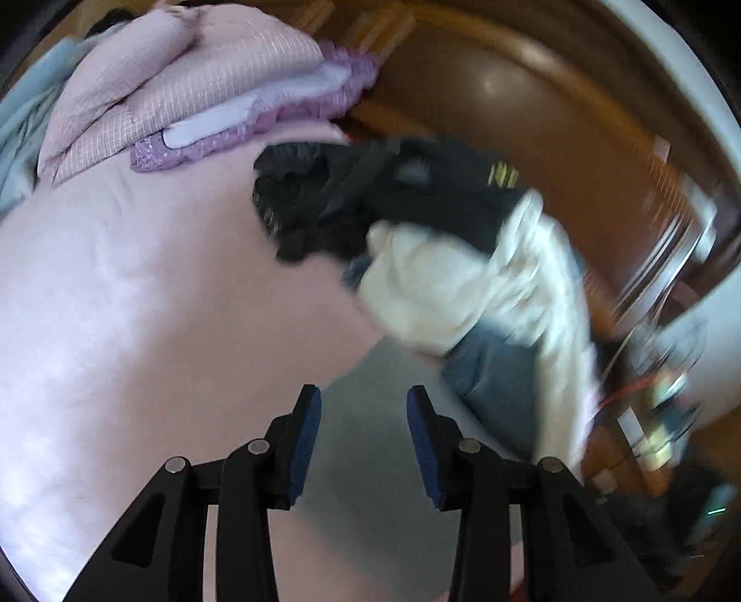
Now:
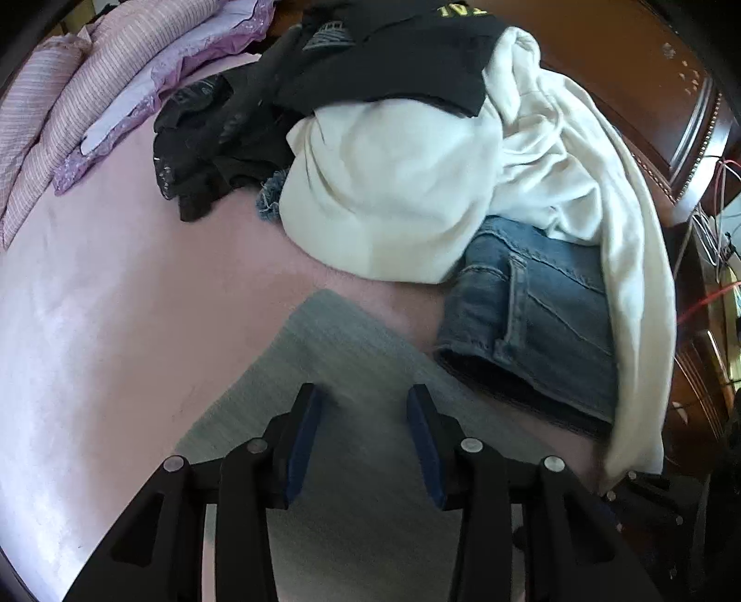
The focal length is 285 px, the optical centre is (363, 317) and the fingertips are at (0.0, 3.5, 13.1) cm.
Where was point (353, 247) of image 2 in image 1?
[399, 320]
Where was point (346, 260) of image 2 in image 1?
[393, 326]
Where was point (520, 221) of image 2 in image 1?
[492, 332]
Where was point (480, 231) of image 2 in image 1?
[469, 334]
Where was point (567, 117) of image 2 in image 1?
[540, 268]
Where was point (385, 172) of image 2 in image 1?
[430, 283]
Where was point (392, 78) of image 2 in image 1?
[449, 221]
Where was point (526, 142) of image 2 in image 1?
[510, 282]
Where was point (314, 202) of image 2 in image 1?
[383, 286]
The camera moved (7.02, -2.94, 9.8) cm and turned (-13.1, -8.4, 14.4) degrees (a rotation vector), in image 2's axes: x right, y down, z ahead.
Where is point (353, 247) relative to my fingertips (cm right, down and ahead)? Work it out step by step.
In image 1: (399, 320)
Lens distortion: small
With the camera's turn undone = (399, 320) rotated by (13.1, 8.4, -14.4) degrees = (435, 238)
Shift in x = 435 - 353 = 82 px
Pixels from centre = 435 - 363 = 72 px
Depth = (focal length * move right - pixels from centre * move ahead) / shift = (285 * 7.02 - 72 * 9.8) / 82 = (2000.7 - 705.6) / 82 = 1295.1 / 82 = 15.8 cm
Right of the camera = (x - centre x) * depth / focal length = (353 - 363) * 15.8 / 285 = -0.6 cm
Down from the camera = (y - centre y) * depth / focal length = (247 - 317) * 15.8 / 285 = -3.9 cm
Offset = (right, down, depth) - fingertips = (-0.6, -3.9, 15.8) - (0.0, 3.5, 13.1) = (-0.6, -7.4, 2.7) cm
Between the fingers? no
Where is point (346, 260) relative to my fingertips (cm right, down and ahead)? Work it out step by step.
In image 1: (393, 326)
Lens distortion: small
With the camera's turn undone = (393, 326) rotated by (13.1, 8.4, -14.4) degrees = (430, 246)
Shift in x = 430 - 346 = 84 px
Pixels from centre = 430 - 363 = 67 px
Depth = (focal length * move right - pixels from centre * move ahead) / shift = (285 * 7.02 - 67 * 9.8) / 84 = (2000.7 - 656.6) / 84 = 1344.1 / 84 = 16.0 cm
Right of the camera = (x - centre x) * depth / focal length = (346 - 363) * 16.0 / 285 = -1.0 cm
Down from the camera = (y - centre y) * depth / focal length = (260 - 317) * 16.0 / 285 = -3.2 cm
Offset = (right, down, depth) - fingertips = (-1.0, -3.2, 16.0) - (0.0, 3.5, 13.1) = (-1.0, -6.7, 2.9) cm
Between the fingers? no
